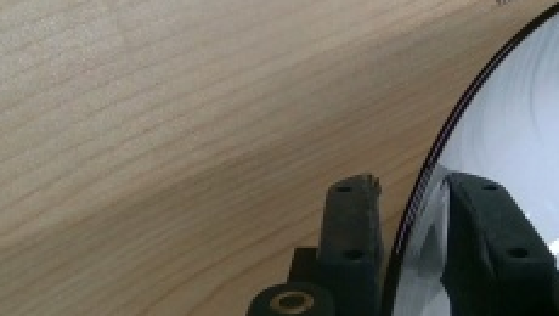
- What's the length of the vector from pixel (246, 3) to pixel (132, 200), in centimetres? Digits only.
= 6.2
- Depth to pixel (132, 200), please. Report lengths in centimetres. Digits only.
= 14.3
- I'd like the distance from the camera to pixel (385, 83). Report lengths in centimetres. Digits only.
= 15.6
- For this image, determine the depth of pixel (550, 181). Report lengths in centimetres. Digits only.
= 13.3
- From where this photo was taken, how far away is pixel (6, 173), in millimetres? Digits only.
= 141
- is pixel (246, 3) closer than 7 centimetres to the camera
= No
